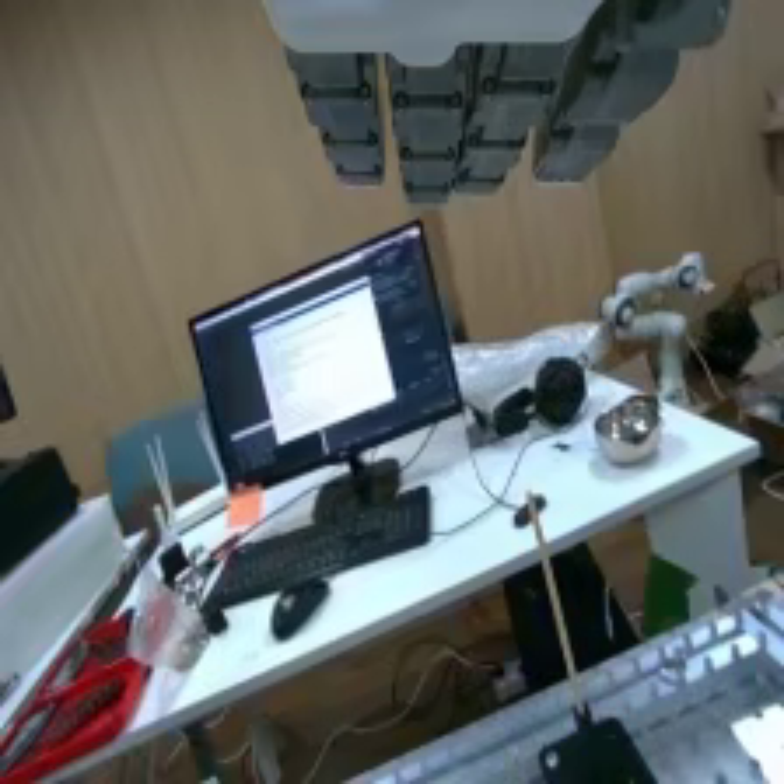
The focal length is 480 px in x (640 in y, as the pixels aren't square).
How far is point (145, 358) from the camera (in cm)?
272.1
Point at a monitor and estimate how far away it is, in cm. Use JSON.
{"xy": [348, 355], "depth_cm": 105.1}
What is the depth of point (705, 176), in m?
2.775
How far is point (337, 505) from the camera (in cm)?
105.5
